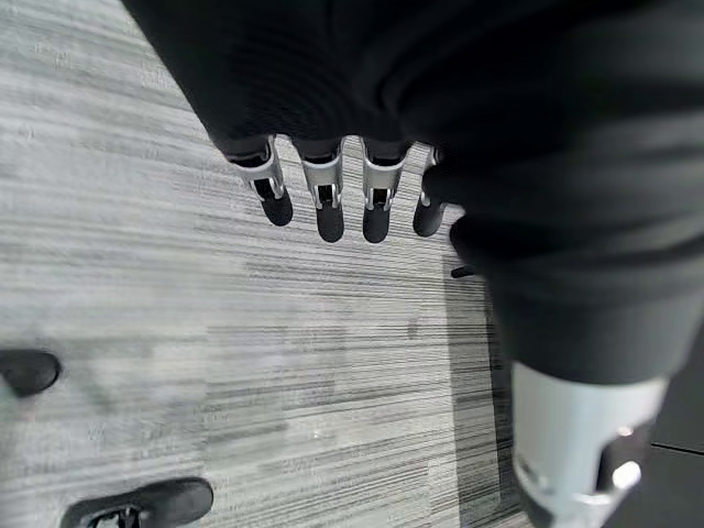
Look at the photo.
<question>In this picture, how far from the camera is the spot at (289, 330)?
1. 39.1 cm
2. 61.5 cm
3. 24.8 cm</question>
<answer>2</answer>
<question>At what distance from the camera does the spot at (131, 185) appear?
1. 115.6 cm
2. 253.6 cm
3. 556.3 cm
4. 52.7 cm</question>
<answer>4</answer>
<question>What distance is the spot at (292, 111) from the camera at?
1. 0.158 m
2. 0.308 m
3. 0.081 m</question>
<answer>3</answer>
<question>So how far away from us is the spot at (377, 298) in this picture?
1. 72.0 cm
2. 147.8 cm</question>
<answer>1</answer>
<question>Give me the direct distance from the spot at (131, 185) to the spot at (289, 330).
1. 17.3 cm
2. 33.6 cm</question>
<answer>2</answer>
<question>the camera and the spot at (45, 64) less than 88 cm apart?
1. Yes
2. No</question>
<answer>1</answer>
